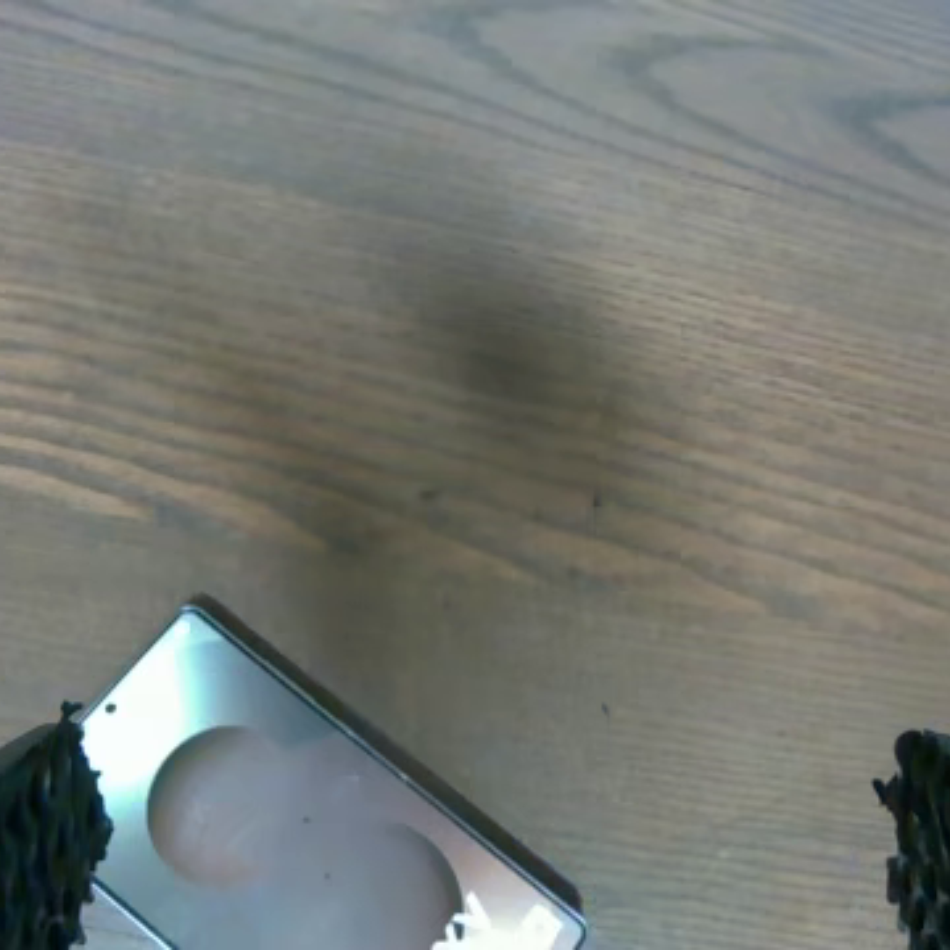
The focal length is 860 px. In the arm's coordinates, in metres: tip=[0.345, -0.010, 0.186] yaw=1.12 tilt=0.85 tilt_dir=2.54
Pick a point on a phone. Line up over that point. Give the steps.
Phone: pixel (296, 843)
Spot straight below the gripper: (413, 806)
Gap right in the picture ≈ -0.035 m
Gap up in the picture ≈ -0.011 m
Picture right, in the arm's axes = (cos(yaw), sin(yaw)) = (cos(1.12), sin(1.12)) = (0.436, 0.900)
Picture up, in the arm's axes = (-sin(yaw), cos(yaw)) = (-0.900, 0.436)
Move = gap right × picture right + gap up × picture up = -0.035 × (0.436, 0.900) + (-0.011) × (-0.900, 0.436) = (-0.005, -0.036) m
New position = tip + move = (0.345, -0.010) + (-0.005, -0.036) = (0.340, -0.046) m
Distance to move = √((-0.005)² + (-0.036)²) = 0.036 m
Lined up before moving (within 0.02 m)? 0.036 ≥ 0.02, so no
